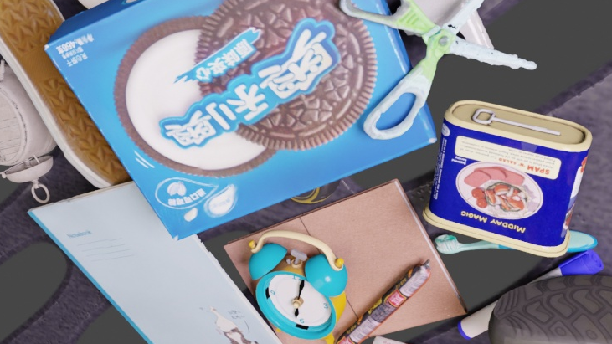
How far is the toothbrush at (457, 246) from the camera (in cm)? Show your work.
Opposite edges: (435, 243), (596, 241)
True size parallel to the image plane ≈ 13.5 cm
Size in pixels = √((596 - 435)² + (243 - 241)²) = 161 px
Focal length ≈ 770 px
Depth = focal length × true size / size in pixels = 770 × 13.5 / 161 = 64.6 cm
